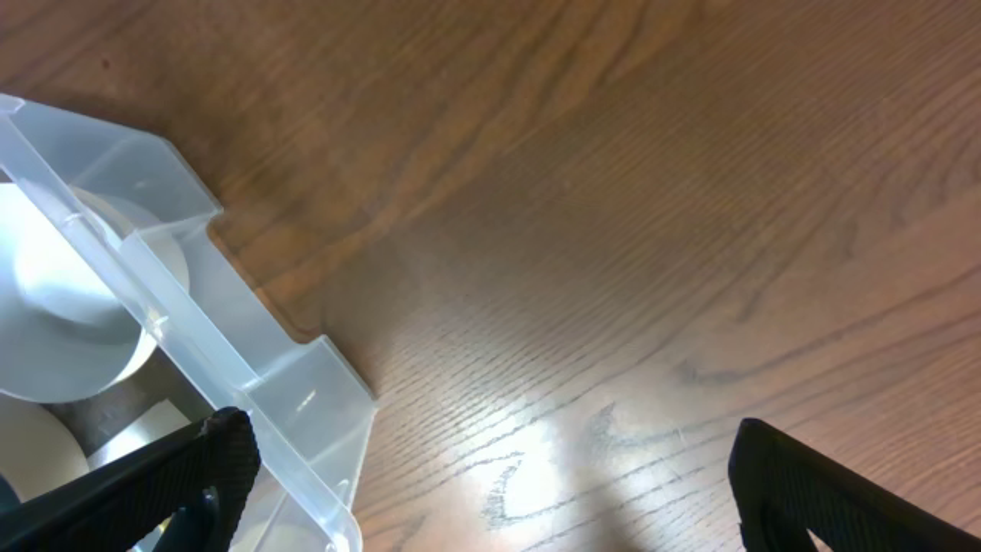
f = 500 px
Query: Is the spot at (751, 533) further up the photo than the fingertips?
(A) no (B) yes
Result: A
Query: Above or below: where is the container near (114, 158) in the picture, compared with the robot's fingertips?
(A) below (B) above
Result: B
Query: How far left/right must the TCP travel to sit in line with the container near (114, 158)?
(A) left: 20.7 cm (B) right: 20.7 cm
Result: A
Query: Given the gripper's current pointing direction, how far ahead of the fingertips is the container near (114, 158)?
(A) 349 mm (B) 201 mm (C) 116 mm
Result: B
